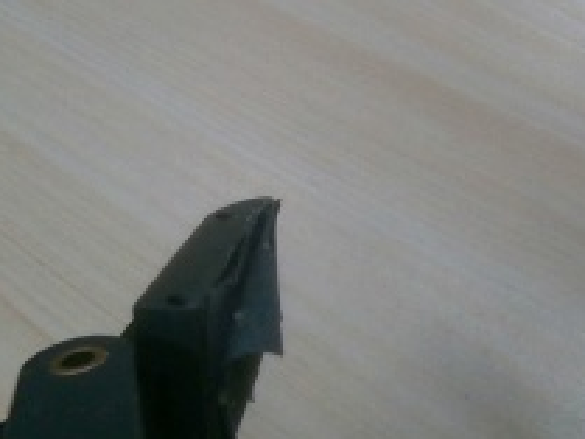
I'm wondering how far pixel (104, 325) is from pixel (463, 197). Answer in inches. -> Around 3.9 inches.
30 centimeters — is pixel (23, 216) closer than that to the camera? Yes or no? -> Yes.
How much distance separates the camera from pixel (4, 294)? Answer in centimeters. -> Around 17.1 centimeters.
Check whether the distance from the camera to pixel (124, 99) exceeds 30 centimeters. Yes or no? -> No.
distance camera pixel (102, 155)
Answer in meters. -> Around 0.187 meters.
